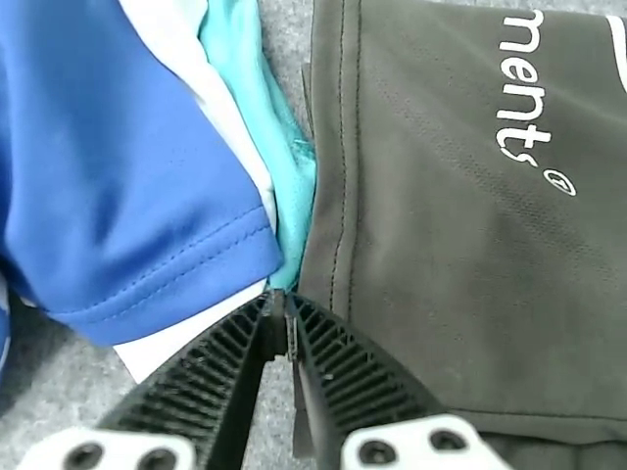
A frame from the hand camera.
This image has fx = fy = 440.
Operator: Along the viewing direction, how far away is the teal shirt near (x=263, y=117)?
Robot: 13.5 centimeters.
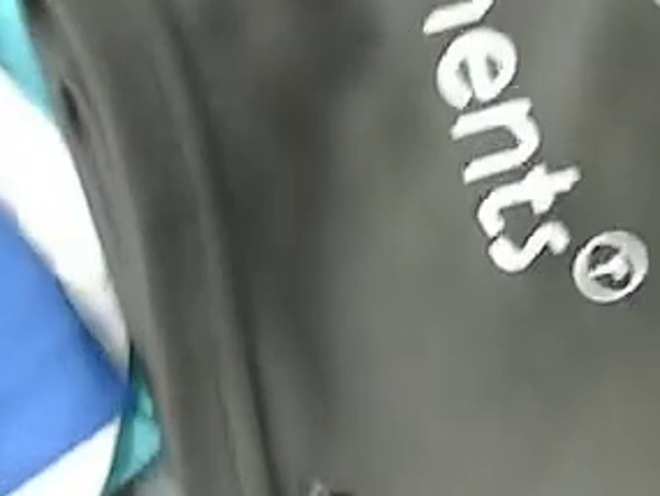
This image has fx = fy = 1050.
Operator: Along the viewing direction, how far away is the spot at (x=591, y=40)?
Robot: 18.3 centimeters.
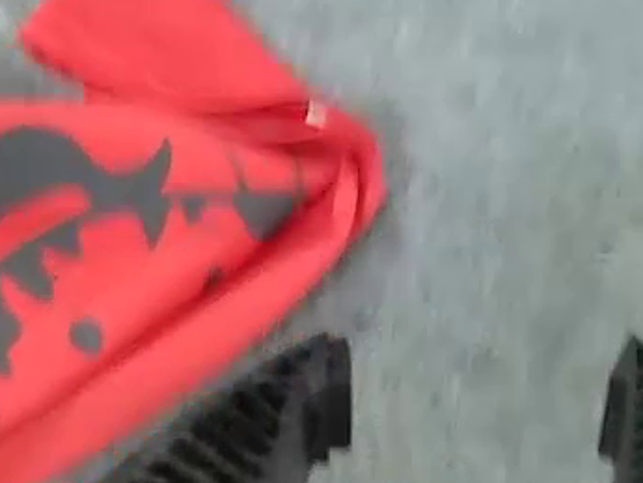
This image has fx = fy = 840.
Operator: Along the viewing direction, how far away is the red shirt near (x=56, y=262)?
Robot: 25.3 centimeters.
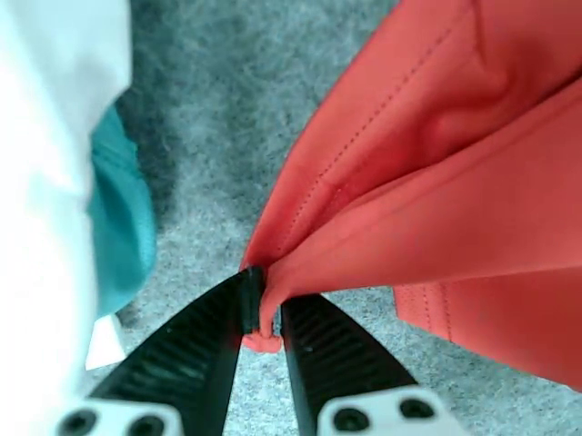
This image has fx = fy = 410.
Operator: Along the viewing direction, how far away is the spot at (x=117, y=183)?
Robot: 9.6 centimeters.
